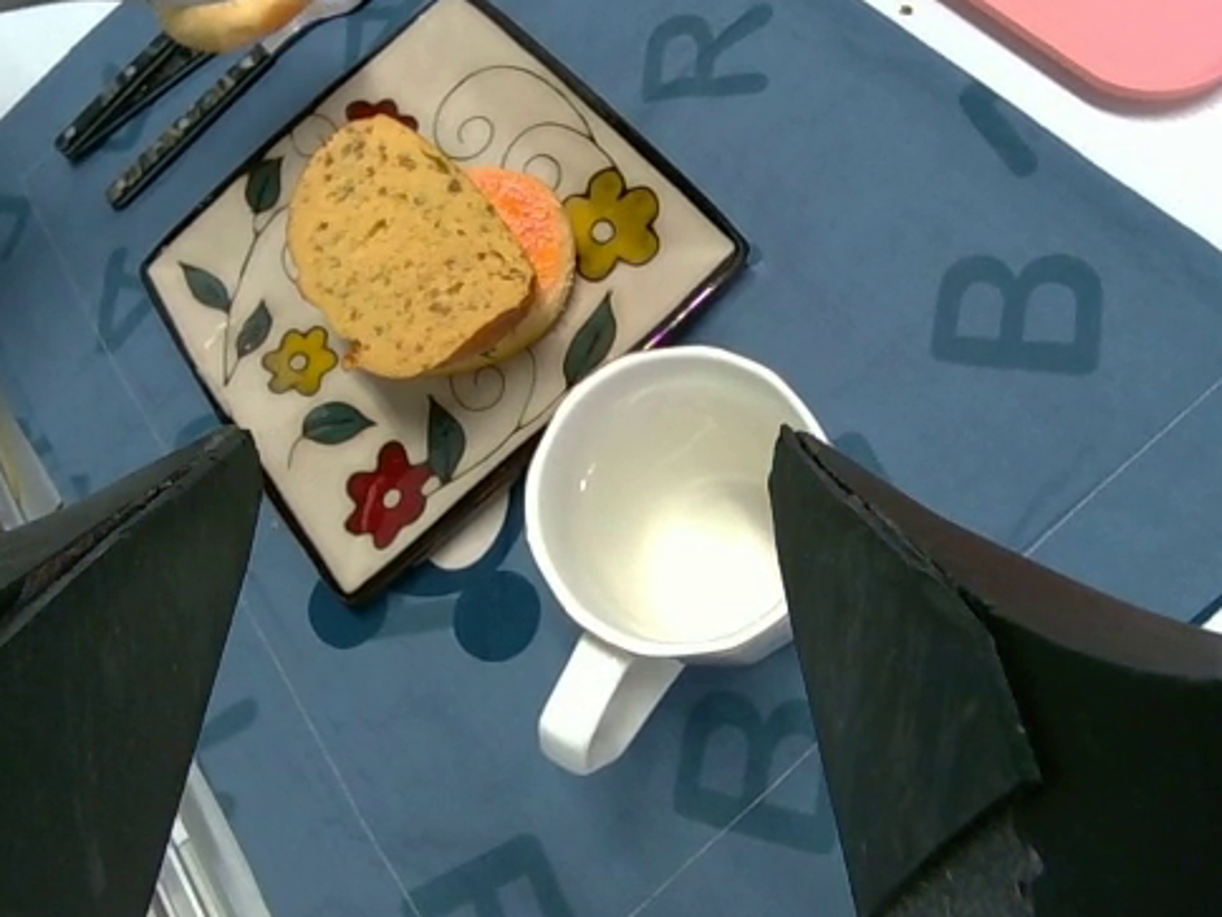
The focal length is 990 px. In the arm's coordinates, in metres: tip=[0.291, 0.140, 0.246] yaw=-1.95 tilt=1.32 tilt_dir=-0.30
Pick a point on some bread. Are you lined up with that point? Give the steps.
Bread: pixel (407, 258)
Spot straight below the gripper: (683, 607)
Offset right in the picture ≈ -0.100 m
Offset up in the picture ≈ 0.131 m
Picture right, in the arm's axes = (cos(yaw), sin(yaw)) = (cos(-1.95), sin(-1.95)) = (-0.370, -0.929)
Picture up, in the arm's axes = (-sin(yaw), cos(yaw)) = (0.929, -0.370)
Move = offset right · picture right + offset up · picture up = -0.100 · (-0.370, -0.929) + 0.131 · (0.929, -0.370) = (0.159, 0.044) m
New position = tip + move = (0.291, 0.140) + (0.159, 0.044) = (0.450, 0.184) m
Distance to move = √(0.159² + 0.044²) = 0.165 m
Lined up (within 0.02 m)? 0.165 ≥ 0.02, so no
